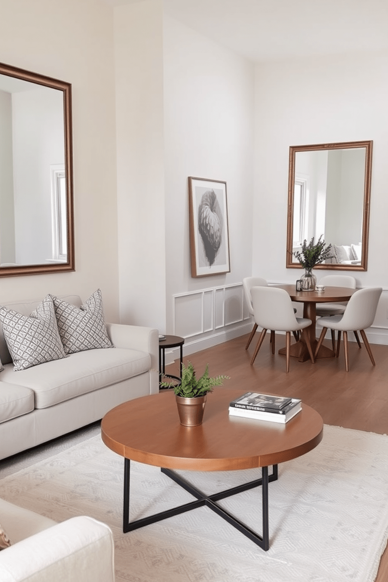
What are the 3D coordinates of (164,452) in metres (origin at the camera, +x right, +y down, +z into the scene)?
(-0.12, 0.64, 2.18)

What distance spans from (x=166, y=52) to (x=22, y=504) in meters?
4.08

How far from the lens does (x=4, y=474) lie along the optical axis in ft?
9.71

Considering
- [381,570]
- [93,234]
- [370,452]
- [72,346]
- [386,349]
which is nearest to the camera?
[381,570]

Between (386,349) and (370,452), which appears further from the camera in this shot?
(386,349)

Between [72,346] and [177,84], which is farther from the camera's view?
[177,84]

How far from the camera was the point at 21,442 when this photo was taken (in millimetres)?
3068

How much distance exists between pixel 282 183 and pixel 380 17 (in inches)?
86.7

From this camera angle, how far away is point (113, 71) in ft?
16.8

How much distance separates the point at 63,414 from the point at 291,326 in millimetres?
2596

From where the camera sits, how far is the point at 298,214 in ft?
22.4

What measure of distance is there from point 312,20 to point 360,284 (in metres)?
2.95

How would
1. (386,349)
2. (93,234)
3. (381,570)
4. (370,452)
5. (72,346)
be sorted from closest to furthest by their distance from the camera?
(381,570) < (370,452) < (72,346) < (93,234) < (386,349)

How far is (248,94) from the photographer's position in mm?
6807

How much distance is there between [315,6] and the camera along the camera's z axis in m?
5.03

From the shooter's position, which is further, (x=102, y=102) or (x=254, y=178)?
(x=254, y=178)

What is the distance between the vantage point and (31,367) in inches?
138

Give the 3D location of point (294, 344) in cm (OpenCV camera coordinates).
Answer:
(114, 61, 623)

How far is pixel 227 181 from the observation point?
6403 millimetres

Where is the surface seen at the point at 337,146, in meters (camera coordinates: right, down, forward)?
(1.70, -1.71, 6.50)

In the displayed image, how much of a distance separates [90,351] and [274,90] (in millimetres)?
4455

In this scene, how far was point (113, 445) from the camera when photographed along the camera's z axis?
2303mm

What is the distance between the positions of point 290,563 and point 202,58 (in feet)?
16.3
